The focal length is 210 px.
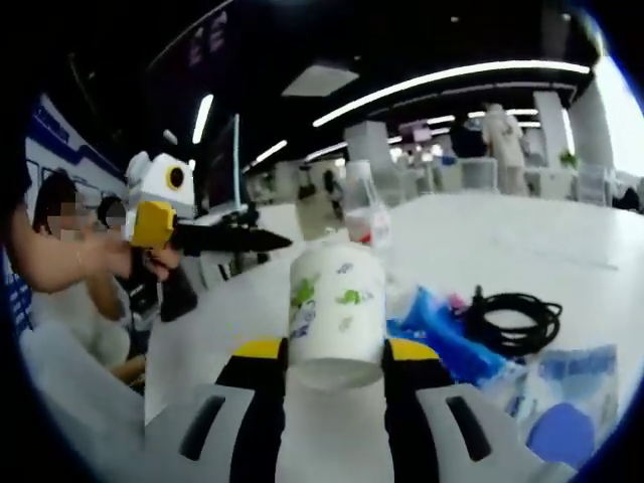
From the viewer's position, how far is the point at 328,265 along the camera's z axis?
124 millimetres

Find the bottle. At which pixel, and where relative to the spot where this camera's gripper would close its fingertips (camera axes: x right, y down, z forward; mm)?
(364, 207), offset (29, -103, 132)

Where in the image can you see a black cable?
(517, 311)

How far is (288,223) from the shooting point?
6.491 feet

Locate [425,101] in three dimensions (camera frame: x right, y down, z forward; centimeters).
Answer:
(217.9, -341.0, 383.2)

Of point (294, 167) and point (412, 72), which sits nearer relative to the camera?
point (412, 72)

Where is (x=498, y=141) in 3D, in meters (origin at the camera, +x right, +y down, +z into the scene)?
(1.829, -1.153, 1.606)

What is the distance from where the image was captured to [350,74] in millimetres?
2398

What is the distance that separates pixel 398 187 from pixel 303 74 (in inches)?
82.02

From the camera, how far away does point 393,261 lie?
37.9cm

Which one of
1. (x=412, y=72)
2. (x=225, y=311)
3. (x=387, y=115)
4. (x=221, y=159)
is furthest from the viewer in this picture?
(x=387, y=115)

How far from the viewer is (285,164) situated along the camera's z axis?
17.485 feet

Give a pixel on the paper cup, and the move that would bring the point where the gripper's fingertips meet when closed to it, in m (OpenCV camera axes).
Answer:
[336,315], offset (-0.009, -0.023, -0.031)

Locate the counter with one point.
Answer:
[564,235]

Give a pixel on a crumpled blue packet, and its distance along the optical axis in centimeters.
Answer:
(449,335), 15.1 centimeters

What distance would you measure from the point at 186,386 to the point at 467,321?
31.9 cm

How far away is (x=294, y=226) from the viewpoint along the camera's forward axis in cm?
201.4

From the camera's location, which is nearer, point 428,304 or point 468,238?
point 428,304

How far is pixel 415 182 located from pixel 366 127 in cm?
244.9

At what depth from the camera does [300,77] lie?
2288 mm

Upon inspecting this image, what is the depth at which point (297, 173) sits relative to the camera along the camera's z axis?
537.9cm

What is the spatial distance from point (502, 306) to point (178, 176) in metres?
0.385
